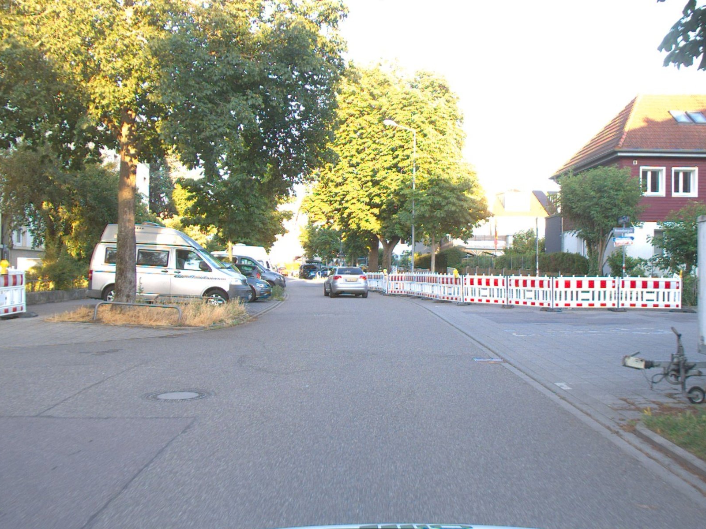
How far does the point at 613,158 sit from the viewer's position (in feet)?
98.8

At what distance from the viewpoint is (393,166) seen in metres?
49.2

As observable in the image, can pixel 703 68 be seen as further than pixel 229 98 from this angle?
No

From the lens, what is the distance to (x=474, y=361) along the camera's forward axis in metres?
11.6

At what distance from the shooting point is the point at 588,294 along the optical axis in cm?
2910

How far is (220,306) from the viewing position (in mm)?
20885

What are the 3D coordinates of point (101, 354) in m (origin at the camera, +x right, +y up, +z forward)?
(-4.35, -1.48, 12.49)

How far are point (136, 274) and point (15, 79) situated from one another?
5.26 meters

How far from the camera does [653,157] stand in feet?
97.6

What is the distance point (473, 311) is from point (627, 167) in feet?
34.8

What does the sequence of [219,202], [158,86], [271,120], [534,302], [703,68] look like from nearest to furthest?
[703,68], [158,86], [271,120], [534,302], [219,202]

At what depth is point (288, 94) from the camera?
16.7m

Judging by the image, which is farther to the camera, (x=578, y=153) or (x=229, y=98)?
(x=578, y=153)

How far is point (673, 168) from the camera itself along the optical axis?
97.9 feet

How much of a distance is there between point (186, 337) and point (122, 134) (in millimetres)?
6028

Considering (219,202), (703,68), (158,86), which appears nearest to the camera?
(703,68)

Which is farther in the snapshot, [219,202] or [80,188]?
[219,202]

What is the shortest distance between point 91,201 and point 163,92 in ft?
52.0

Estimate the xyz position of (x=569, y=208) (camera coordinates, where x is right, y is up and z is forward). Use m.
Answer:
(8.96, 2.22, 29.14)

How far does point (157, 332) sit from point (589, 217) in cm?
1885

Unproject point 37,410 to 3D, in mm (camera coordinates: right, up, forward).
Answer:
(-3236, -1427, 7452)

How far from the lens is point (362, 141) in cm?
5183

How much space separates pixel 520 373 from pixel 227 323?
964 cm
